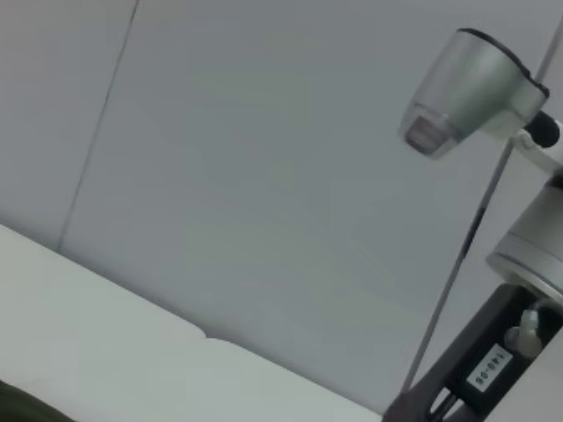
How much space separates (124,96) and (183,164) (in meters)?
0.090

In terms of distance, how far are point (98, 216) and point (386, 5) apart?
0.334 m

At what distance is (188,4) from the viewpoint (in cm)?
94.3

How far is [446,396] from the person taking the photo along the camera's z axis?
0.470m

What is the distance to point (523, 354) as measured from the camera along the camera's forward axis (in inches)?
18.17

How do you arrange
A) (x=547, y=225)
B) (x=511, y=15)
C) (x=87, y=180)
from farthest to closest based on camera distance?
(x=87, y=180), (x=511, y=15), (x=547, y=225)

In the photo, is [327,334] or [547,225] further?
[327,334]

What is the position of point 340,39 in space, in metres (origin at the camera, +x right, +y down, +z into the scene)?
(0.050, -0.146, 0.892)

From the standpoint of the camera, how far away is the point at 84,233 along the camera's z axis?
3.244 feet

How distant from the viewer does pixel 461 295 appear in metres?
0.858

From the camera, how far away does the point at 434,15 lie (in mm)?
864

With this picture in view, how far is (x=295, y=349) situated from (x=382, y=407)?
0.301 feet

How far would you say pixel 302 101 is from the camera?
0.905m

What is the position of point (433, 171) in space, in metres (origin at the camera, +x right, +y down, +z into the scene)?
(0.124, -0.032, 0.865)

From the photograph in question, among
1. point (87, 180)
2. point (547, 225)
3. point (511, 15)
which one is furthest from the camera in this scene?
point (87, 180)

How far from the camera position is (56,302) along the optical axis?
2.798ft

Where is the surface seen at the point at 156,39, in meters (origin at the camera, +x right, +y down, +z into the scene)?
(-0.116, -0.160, 0.954)

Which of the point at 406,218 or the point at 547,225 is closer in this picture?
the point at 547,225

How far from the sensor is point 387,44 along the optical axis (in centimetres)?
87.8

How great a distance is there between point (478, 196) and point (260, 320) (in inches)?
8.66

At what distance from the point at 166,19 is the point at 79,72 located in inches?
4.11

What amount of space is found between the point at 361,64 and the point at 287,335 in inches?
9.65

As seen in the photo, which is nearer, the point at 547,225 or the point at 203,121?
the point at 547,225
